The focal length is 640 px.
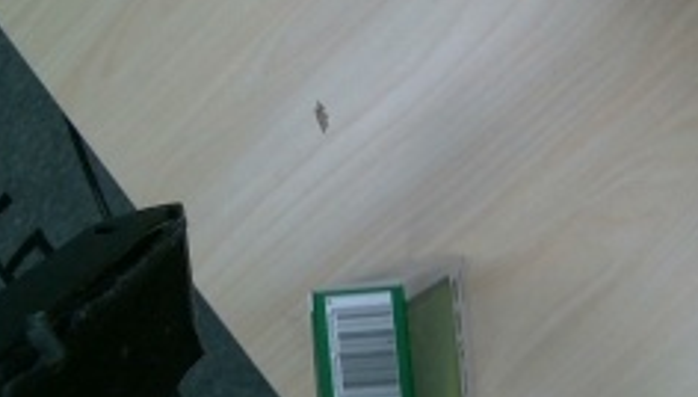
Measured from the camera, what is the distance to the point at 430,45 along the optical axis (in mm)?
319

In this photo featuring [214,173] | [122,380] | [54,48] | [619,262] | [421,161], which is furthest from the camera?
[54,48]

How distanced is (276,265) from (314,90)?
93mm

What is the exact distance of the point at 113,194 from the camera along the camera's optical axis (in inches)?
44.57

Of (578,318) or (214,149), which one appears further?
(214,149)

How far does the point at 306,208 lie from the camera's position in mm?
339

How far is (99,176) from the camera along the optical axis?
114.3cm

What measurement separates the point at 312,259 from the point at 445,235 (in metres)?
0.071

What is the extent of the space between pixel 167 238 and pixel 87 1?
1.129 ft

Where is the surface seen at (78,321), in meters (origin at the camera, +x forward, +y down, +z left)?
(0.068, 0.012, 0.026)

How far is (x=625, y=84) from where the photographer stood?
0.288 meters

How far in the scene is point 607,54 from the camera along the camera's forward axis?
291mm

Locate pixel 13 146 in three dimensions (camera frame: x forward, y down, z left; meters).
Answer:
(1.198, -0.090, 0.572)

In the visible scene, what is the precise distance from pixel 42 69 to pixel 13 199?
0.900 m

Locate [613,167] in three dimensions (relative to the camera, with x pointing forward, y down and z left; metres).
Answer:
(0.289, -0.015, -0.126)

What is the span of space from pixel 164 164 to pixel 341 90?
4.24 inches

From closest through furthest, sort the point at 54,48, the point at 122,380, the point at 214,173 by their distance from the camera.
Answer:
the point at 122,380 < the point at 214,173 < the point at 54,48

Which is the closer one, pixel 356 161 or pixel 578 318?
pixel 578 318

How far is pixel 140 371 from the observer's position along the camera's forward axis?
0.262ft

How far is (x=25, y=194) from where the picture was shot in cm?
118.9

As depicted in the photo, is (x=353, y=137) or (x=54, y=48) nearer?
(x=353, y=137)

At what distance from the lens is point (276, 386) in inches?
13.50

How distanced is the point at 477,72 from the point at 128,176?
0.200 metres
